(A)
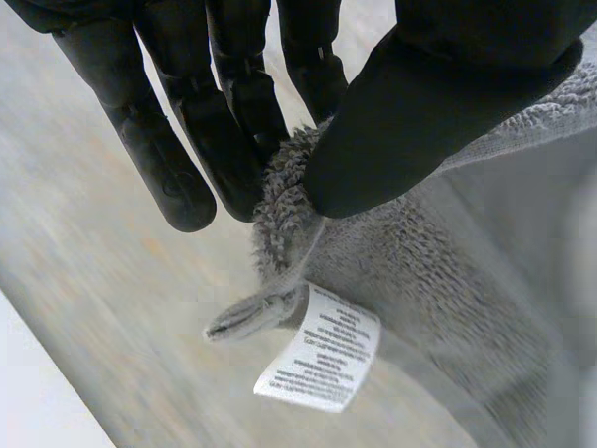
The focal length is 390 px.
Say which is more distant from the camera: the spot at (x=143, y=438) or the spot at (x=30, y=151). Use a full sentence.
Comparing how far the spot at (x=143, y=438) and the spot at (x=30, y=151) are from the camera, the farther is the spot at (x=30, y=151).
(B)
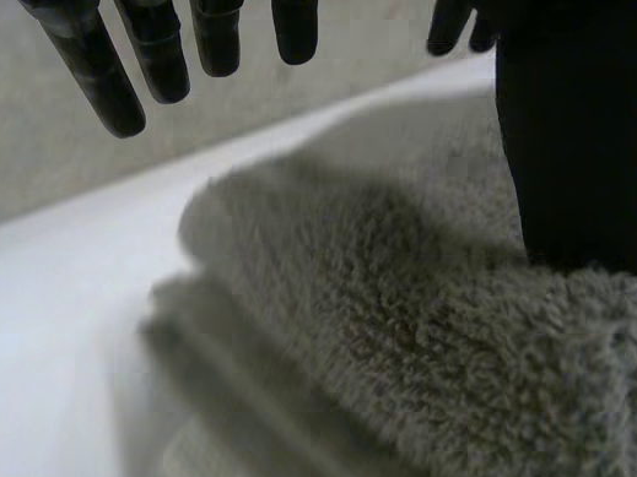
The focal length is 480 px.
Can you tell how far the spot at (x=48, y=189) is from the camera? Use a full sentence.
From the lens, the spot at (x=48, y=189) is about 58.6 centimeters away.
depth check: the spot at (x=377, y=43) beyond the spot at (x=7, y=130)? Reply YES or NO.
YES
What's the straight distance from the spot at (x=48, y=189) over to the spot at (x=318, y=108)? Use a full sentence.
The segment joining the spot at (x=48, y=189) and the spot at (x=318, y=108) has a length of 39.2 centimeters.
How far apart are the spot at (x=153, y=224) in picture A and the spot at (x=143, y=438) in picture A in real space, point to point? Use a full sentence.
The distance of the spot at (x=153, y=224) in picture A from the spot at (x=143, y=438) in picture A is about 31.5 centimeters.
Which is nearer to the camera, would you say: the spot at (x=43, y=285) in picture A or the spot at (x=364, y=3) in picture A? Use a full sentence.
Of the spot at (x=43, y=285) in picture A and the spot at (x=364, y=3) in picture A, the one in front from the camera's view is the spot at (x=43, y=285) in picture A.
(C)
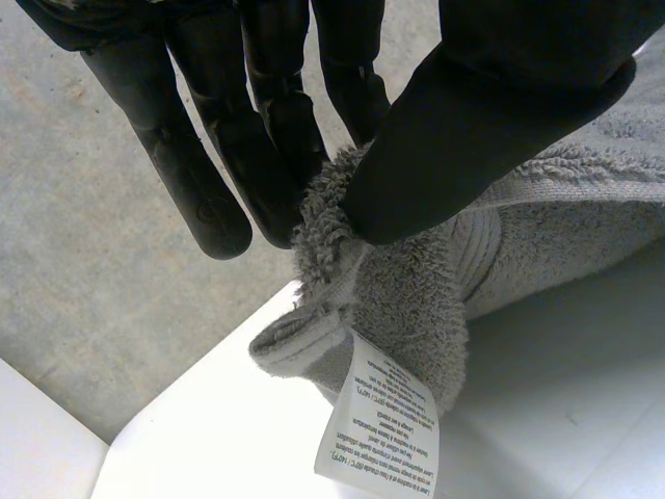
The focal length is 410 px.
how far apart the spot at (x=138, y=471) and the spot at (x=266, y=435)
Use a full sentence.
The real-world distance between the spot at (x=138, y=471) and the spot at (x=266, y=435) is approximately 22.0 centimeters.
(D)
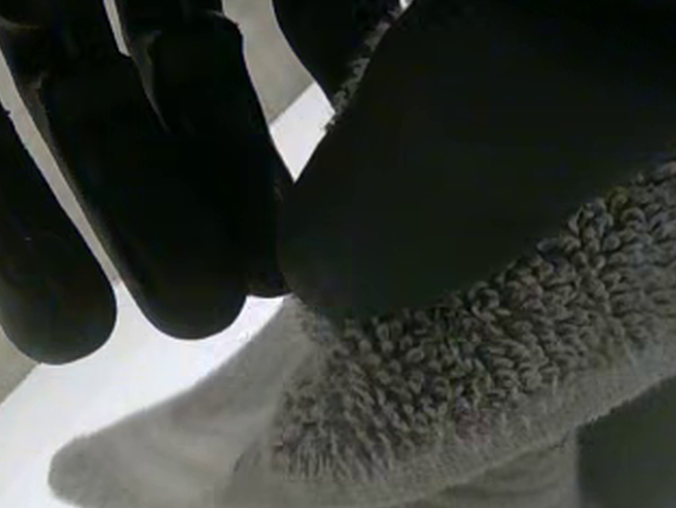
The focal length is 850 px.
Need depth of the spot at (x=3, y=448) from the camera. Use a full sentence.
Along the camera's viewing axis, the spot at (x=3, y=448) is 58.2 centimeters out.
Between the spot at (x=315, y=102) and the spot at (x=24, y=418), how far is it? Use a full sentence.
The segment joining the spot at (x=24, y=418) and the spot at (x=315, y=102) has a length of 33.6 centimeters.
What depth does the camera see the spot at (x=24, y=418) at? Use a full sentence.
The picture puts the spot at (x=24, y=418) at a depth of 60.2 centimeters.
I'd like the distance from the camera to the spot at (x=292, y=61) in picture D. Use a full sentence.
The spot at (x=292, y=61) in picture D sits 73.0 centimeters from the camera.
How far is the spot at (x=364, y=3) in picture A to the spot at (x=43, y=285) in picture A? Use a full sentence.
Going straight from the spot at (x=364, y=3) in picture A to the spot at (x=43, y=285) in picture A covers 72.3 centimeters.
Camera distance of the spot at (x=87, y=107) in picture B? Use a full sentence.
Measured from the camera, the spot at (x=87, y=107) in picture B is 58.8 centimeters away.
